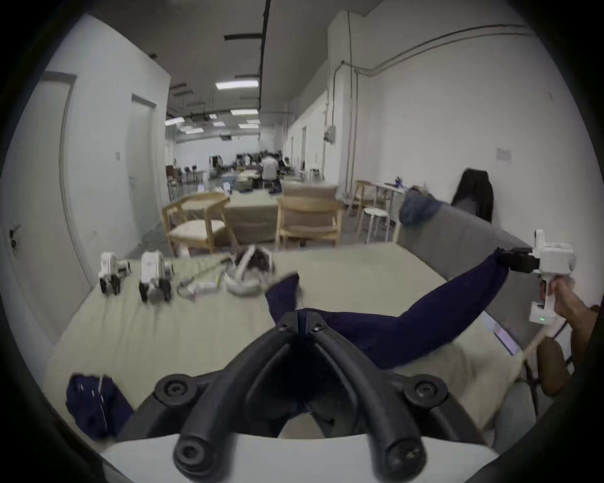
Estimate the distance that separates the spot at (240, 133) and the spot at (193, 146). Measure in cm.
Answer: 212.0 centimeters
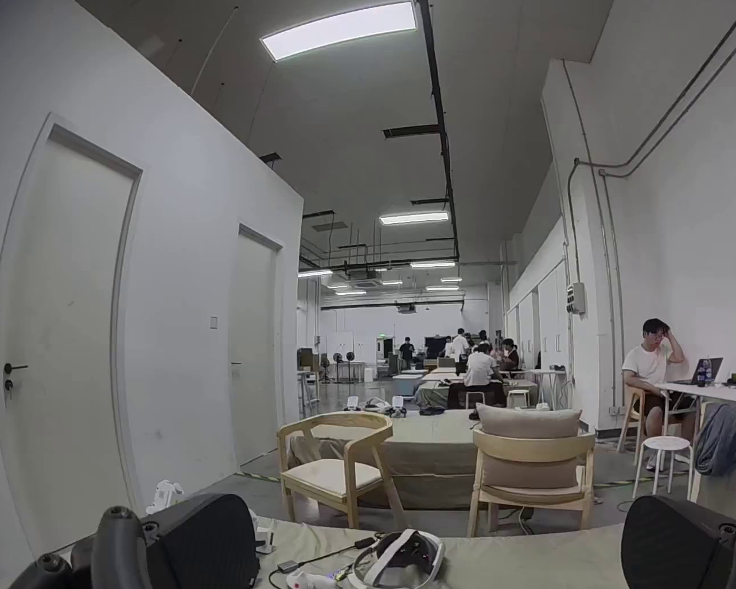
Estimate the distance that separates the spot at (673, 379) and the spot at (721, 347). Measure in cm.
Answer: 83.4 centimeters
